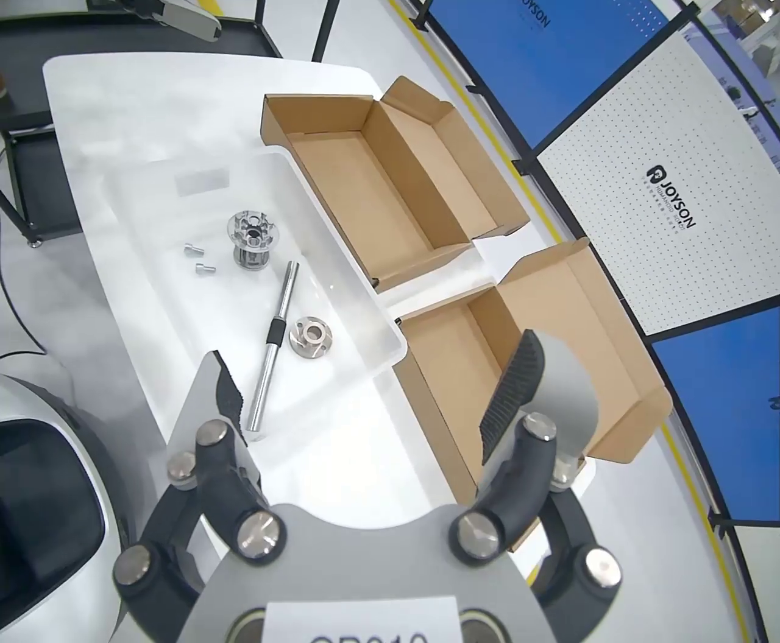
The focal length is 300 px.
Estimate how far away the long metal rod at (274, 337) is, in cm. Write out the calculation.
Actual span ≈ 21.8 cm
Edges: (249, 438), (294, 261)
Span in pixels = sqrt((294 - 249)^2 + (438 - 261)^2) = 183 px
Depth = focal length * actual span / span in pixels = 300 * 21.8 / 183 = 35.7 cm
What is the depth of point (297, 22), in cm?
148.2
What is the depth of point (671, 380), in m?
1.616
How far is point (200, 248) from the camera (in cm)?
35.3
